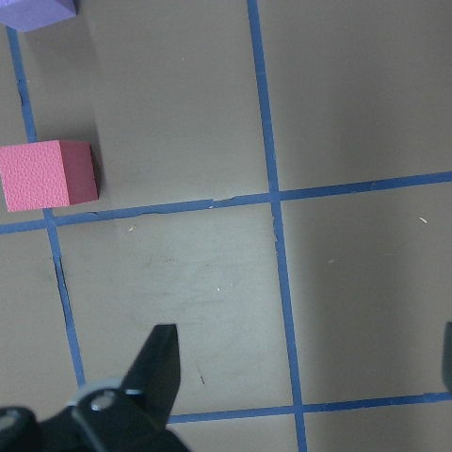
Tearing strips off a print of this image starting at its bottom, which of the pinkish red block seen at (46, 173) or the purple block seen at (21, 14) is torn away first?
the pinkish red block

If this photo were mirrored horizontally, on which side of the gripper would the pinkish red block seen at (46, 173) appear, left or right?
right

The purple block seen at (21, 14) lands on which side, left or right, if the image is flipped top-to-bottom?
left

